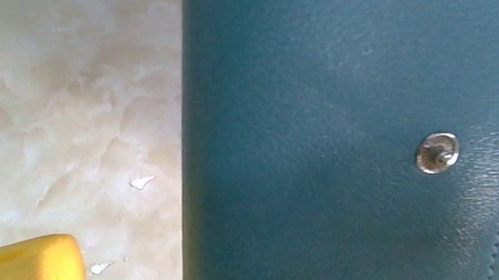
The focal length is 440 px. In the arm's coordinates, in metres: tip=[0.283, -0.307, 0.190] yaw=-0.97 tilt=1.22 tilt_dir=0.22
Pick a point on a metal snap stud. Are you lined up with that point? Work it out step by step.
Metal snap stud: at (437, 153)
Spot straight below the gripper: (299, 261)
Error right in the picture ≈ -0.006 m, after correcting for the viewing angle (in raw pixels, the point is right of the landing spot)
Error up in the picture ≈ 0.009 m
Picture right, in the arm's axes = (cos(yaw), sin(yaw)) = (cos(-0.97), sin(-0.97)) = (0.565, -0.825)
Picture up, in the arm's axes = (-sin(yaw), cos(yaw)) = (0.825, 0.565)
Move = error right × picture right + error up × picture up = -0.006 × (0.565, -0.825) + 0.009 × (0.825, 0.565) = (0.004, 0.010) m
New position = tip + move = (0.283, -0.307) + (0.004, 0.010) = (0.287, -0.297) m
Distance to move = √(0.004² + 0.010²) = 0.011 m
Lined up (within 0.02 m)? 0.011 < 0.02, so yes
